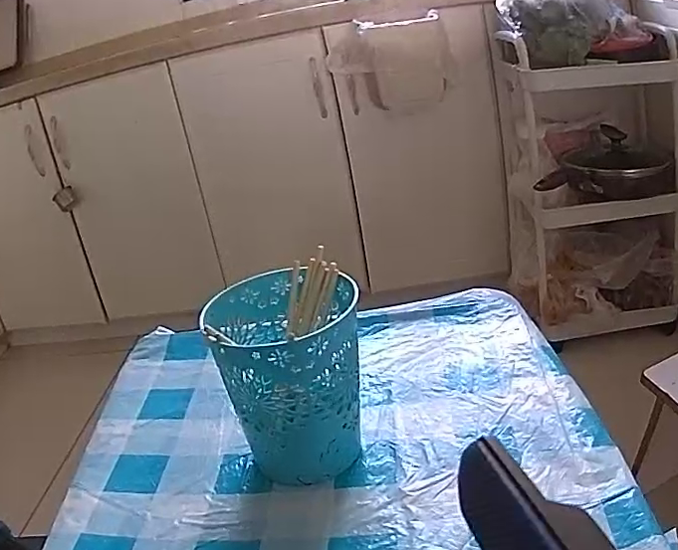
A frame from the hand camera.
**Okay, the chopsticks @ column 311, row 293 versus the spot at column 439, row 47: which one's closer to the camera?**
The chopsticks @ column 311, row 293

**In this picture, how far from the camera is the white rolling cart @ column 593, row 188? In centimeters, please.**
About 117.8 cm

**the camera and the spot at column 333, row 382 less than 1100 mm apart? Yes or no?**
Yes

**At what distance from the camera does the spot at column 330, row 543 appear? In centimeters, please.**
About 45.7 cm

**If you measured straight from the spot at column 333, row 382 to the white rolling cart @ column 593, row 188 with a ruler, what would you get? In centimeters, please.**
About 91.5 cm

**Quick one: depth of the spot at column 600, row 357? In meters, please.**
About 1.258 m

